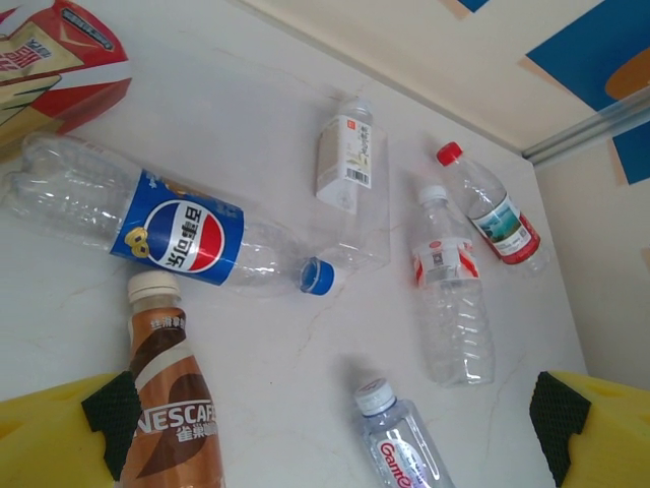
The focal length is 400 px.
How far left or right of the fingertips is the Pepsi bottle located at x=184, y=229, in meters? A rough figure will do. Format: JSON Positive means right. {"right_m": -0.10}
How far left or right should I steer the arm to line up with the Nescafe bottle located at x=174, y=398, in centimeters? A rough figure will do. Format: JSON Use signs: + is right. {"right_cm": -9}
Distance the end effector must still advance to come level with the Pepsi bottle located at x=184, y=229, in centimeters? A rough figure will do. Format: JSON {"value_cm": 17}
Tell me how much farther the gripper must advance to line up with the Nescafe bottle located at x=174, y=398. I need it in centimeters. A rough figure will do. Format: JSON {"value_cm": 9}
